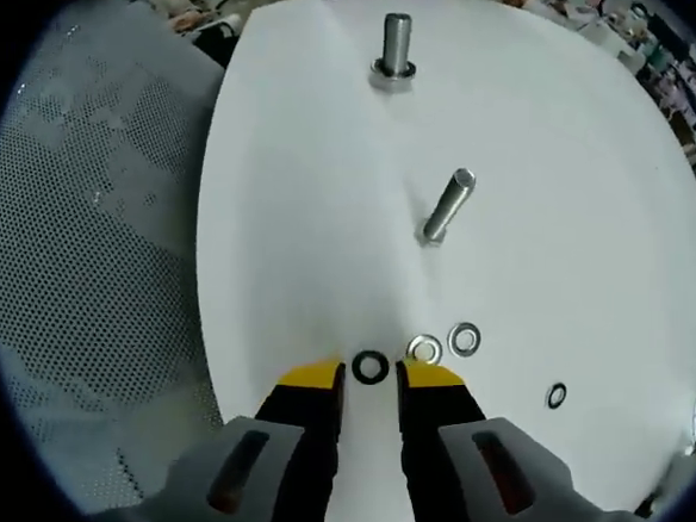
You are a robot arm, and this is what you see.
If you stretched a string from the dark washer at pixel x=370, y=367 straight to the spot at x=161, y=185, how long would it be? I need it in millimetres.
approximately 209 millimetres
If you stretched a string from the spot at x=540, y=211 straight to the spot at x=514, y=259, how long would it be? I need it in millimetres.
approximately 49 millimetres
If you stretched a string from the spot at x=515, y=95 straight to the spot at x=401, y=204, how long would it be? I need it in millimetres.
approximately 192 millimetres
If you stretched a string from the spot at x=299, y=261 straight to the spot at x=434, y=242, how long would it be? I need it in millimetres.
approximately 79 millimetres
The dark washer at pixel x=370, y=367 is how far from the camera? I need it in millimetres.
approximately 127 millimetres
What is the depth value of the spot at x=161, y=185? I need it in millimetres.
approximately 161 millimetres
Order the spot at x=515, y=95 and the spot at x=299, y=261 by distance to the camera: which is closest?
the spot at x=299, y=261
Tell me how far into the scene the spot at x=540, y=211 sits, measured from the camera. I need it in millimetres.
approximately 142 millimetres
